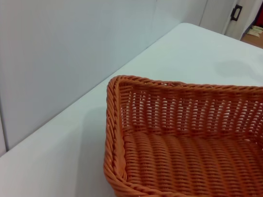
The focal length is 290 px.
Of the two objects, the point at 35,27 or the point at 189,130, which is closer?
the point at 35,27

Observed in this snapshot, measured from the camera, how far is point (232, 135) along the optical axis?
0.470m

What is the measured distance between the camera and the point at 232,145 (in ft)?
1.512

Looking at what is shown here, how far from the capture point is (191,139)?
46.0 centimetres

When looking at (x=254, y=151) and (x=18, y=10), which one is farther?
(x=254, y=151)

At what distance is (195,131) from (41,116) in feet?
0.777

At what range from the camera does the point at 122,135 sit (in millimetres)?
441

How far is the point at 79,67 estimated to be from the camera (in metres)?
0.461

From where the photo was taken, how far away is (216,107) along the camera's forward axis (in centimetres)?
45.0

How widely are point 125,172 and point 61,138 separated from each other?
113 millimetres

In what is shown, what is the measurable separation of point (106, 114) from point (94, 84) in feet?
0.605

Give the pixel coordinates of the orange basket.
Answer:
[188, 156]

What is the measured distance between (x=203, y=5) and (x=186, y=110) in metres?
0.563

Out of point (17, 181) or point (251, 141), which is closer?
point (17, 181)

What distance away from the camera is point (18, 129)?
40.3 centimetres

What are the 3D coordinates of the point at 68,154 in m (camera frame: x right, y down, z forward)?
(-0.090, 0.079, 0.417)

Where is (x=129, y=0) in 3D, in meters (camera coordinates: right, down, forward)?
(-0.003, -0.169, 0.504)

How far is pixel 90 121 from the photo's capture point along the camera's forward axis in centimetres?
47.3
